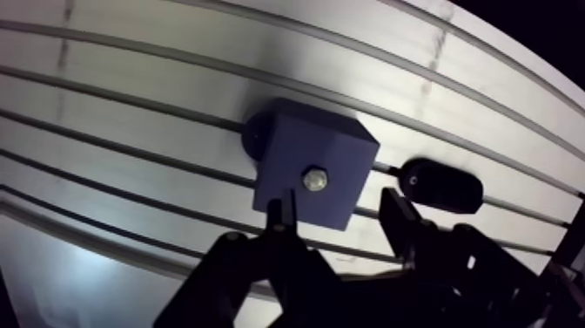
the silvery hex-headed bolt real width	1.8 cm
depth of the blue block	22.8 cm
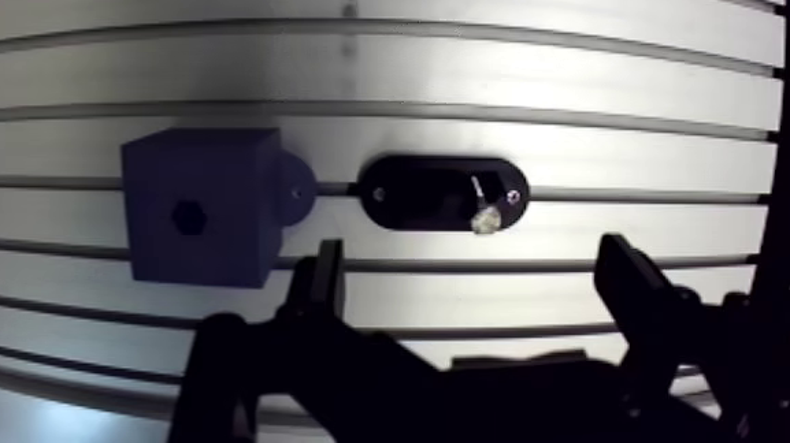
the black oval holder real width	4.5 cm
depth of the black oval holder	31.3 cm
